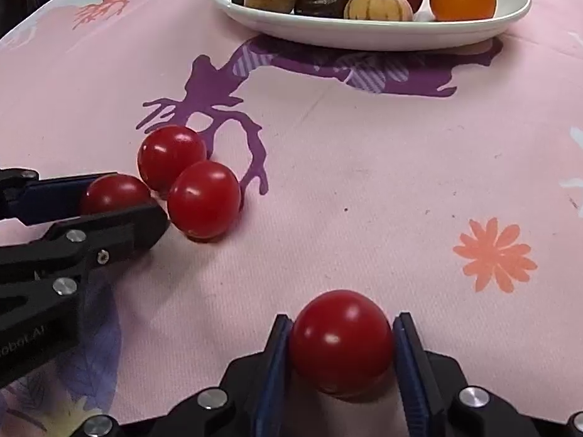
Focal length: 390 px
Question: Which half of the photo would a careless crop have to discard to lose the part of the white plate at pixel x=423, y=34, right or left?
Answer: right

Question: Which thirds line would the white plate at pixel x=423, y=34 have to cross the centre of the frame to reach: right or left?
Answer: left

